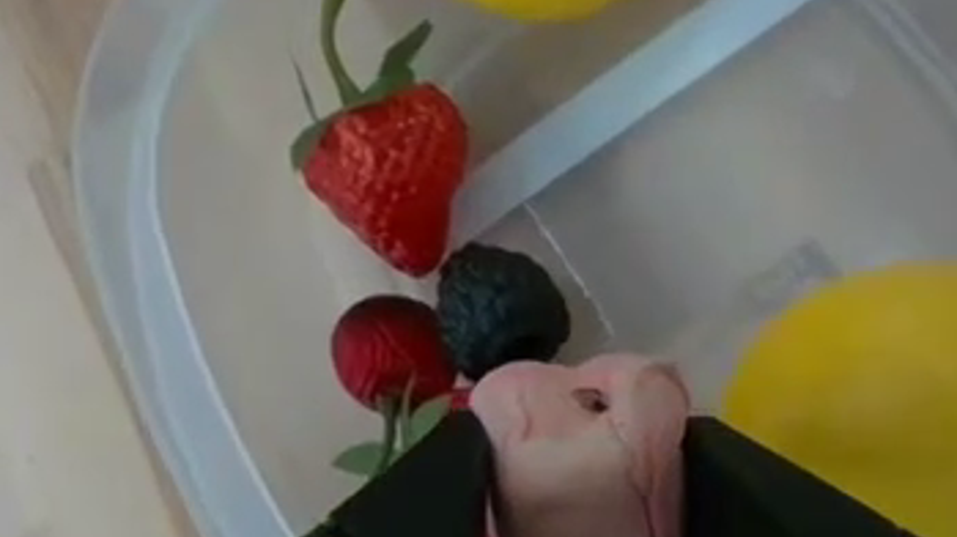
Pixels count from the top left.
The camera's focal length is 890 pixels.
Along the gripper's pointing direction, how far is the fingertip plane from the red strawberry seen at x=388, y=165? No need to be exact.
6cm
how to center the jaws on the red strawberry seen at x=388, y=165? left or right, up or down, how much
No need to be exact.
left 3cm / up 2cm
